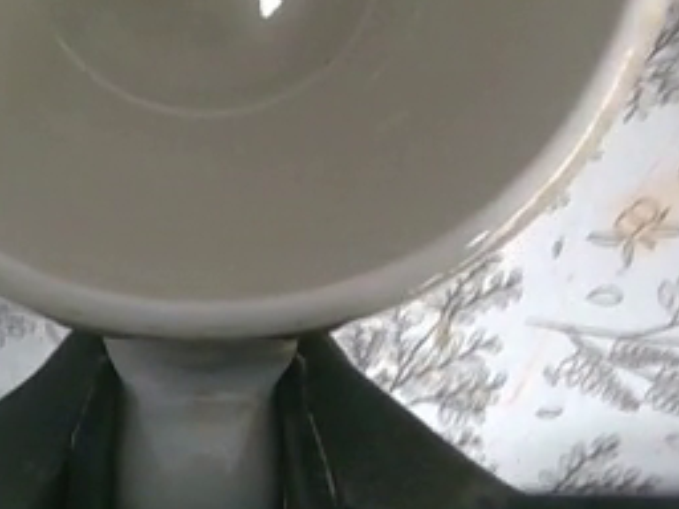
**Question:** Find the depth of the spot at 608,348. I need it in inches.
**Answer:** 8.7 inches

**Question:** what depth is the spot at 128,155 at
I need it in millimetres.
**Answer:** 122 millimetres

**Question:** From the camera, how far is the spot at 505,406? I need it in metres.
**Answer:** 0.222 metres

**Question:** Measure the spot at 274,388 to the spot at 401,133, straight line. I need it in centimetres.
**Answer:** 3.1 centimetres

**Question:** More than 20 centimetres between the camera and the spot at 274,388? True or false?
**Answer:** False

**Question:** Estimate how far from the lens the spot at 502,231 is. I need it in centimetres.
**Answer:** 9.5 centimetres

